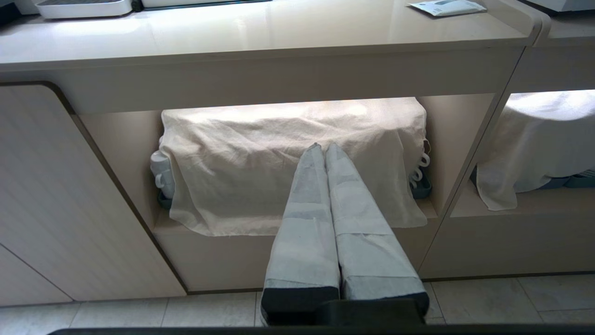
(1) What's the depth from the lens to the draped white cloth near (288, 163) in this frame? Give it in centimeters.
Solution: It's about 81.4 cm away.
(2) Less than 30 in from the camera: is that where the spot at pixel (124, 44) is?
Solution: yes
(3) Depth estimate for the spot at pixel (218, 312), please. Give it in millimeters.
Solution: 1064 mm.
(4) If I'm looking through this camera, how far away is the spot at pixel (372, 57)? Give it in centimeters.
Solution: Estimated at 51.1 cm.
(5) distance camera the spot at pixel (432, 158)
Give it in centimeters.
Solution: Roughly 85.4 cm from the viewpoint.
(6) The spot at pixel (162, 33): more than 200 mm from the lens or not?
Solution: yes
